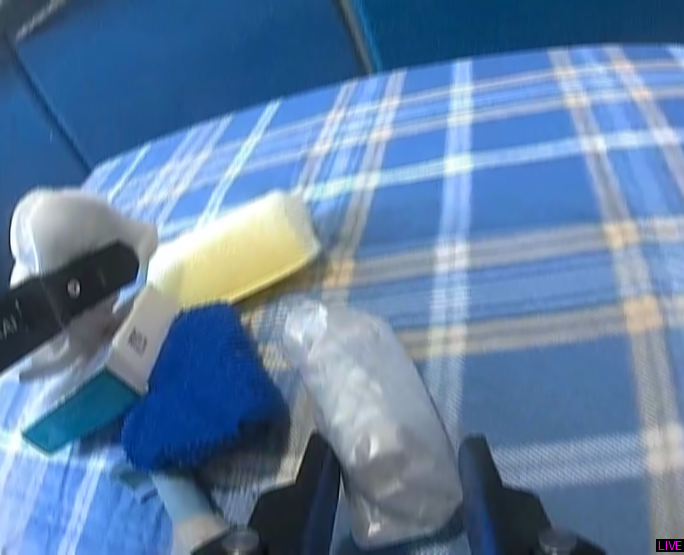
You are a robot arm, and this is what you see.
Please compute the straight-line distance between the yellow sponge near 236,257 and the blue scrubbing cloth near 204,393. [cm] 7.1 centimeters
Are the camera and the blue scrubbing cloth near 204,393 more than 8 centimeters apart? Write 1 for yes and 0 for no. 1
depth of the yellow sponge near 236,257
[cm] 20.1 centimeters
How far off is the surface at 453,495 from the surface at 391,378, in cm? 3.3 centimeters
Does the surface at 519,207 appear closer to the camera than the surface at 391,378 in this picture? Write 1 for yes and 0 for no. 0
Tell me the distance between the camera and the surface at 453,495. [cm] 10.8 centimeters
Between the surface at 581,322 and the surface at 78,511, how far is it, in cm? 20.3 centimeters
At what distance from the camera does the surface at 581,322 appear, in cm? 14.0 centimeters
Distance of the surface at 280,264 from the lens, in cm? 19.4 centimeters
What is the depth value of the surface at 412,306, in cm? 17.2 centimeters
